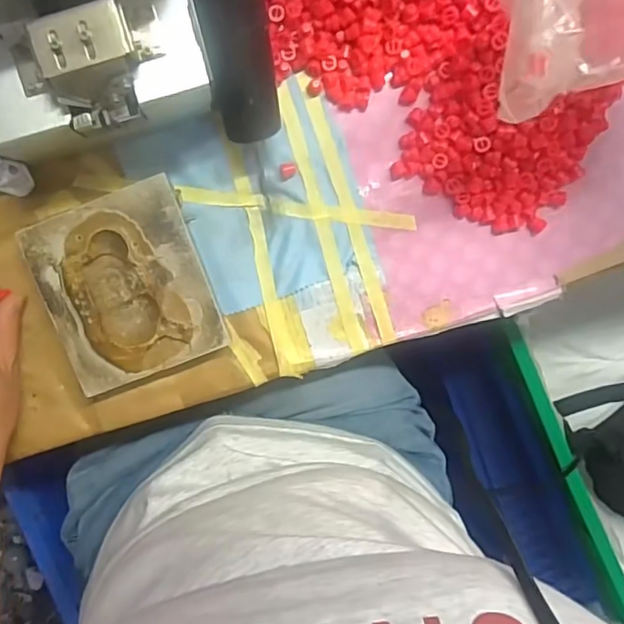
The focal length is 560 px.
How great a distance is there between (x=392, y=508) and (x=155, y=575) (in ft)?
0.471

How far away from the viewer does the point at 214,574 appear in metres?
0.272

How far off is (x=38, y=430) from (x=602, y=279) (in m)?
0.672

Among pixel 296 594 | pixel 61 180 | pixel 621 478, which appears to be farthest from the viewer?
pixel 621 478

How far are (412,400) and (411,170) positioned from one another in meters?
0.209

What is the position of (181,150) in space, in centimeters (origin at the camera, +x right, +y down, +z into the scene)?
(-8.6, -10.3, 35.0)

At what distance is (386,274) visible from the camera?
1.261 feet

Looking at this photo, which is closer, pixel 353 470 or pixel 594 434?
pixel 353 470

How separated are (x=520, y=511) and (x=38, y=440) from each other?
0.715 meters

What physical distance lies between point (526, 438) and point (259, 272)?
511mm

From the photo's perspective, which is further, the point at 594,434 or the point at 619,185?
the point at 594,434

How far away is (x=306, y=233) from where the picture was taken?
37.2cm

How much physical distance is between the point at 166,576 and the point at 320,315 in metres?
0.188

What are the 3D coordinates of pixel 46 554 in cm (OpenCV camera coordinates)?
(-27.6, 24.9, 53.3)

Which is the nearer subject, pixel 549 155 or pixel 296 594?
pixel 296 594

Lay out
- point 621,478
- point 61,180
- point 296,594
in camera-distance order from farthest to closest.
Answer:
point 621,478 > point 61,180 > point 296,594

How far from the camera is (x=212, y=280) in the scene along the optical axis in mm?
371

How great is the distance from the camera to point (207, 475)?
37.7 centimetres

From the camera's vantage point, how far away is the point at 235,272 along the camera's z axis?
371 millimetres

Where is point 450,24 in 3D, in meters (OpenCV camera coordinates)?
(0.079, -0.175, 0.361)

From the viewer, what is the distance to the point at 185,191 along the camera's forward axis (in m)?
0.359

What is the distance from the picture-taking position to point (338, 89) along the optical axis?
0.362 m

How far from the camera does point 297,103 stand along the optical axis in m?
0.362
